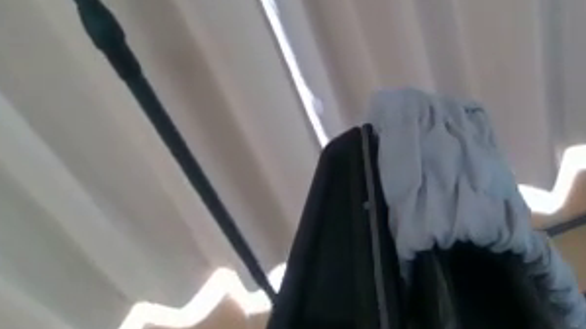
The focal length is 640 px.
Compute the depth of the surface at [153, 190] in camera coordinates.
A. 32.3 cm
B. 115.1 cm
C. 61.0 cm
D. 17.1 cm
B.
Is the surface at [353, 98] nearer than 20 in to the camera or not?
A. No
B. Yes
A.
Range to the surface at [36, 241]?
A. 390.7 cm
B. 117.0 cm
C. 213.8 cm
B.
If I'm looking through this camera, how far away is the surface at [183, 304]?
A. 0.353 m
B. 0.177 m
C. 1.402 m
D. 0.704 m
C.
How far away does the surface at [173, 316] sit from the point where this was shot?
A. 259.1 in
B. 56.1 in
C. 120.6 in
B.
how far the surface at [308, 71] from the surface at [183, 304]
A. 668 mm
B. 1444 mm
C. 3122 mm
A.
